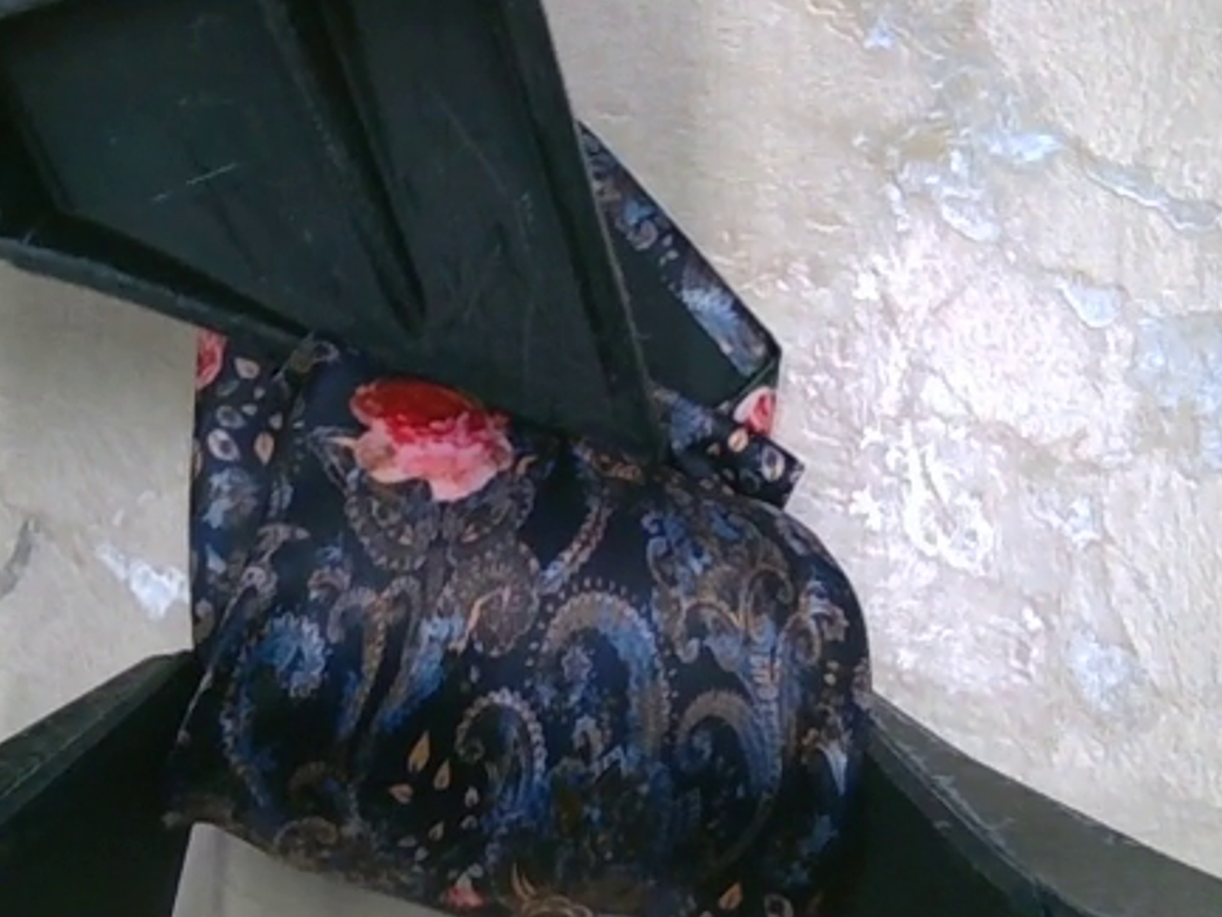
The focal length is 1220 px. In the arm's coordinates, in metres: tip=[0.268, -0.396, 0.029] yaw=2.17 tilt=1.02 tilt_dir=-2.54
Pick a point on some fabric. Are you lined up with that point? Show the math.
Fabric: at (531, 641)
Spot straight below the gripper: (491, 684)
Offset right in the image: about 0.004 m
Offset up in the image: about 0.003 m
Image right, in the arm's axes = (cos(yaw), sin(yaw)) = (cos(2.17), sin(2.17)) = (-0.564, 0.826)
Image up, in the arm's axes = (-sin(yaw), cos(yaw)) = (-0.826, -0.564)
Move = offset right * image right + offset up * image up = 0.004 * (-0.564, 0.826) + 0.003 * (-0.826, -0.564) = (-0.005, 0.002) m
Goal = tip + move = (0.268, -0.396) + (-0.005, 0.002) = (0.263, -0.394) m
Length of the move = sqrt((-0.005)^2 + 0.002^2) = 0.005 m
Lined up (within 0.02 m)? 0.005 < 0.02, so yes
